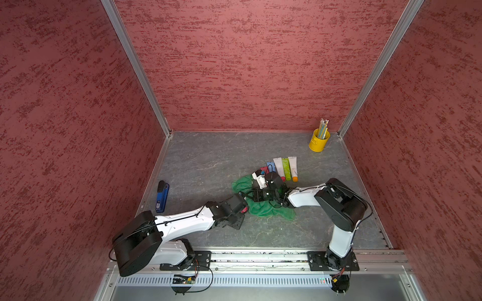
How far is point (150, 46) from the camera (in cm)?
84.7
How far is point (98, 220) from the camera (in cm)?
68.9
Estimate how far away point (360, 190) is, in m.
0.978
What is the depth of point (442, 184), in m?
0.624
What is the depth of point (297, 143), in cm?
117.7
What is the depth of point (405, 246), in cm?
76.9
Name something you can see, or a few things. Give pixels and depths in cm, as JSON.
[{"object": "blue stapler", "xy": [163, 187], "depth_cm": 93.8}, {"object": "bundle of pencils", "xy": [323, 127], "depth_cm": 105.9}, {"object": "aluminium front rail", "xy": [319, 259], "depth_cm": 75.4}, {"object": "yellow cup", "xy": [316, 144], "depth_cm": 108.1}]
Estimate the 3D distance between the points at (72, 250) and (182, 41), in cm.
89.4
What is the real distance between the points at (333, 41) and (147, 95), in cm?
98.3
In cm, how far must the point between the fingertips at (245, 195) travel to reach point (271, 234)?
21.4
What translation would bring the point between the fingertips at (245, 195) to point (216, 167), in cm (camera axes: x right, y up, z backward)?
-17.3, 12.6, -13.9
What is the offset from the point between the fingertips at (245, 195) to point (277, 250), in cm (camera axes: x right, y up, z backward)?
13.9, -20.4, 12.9
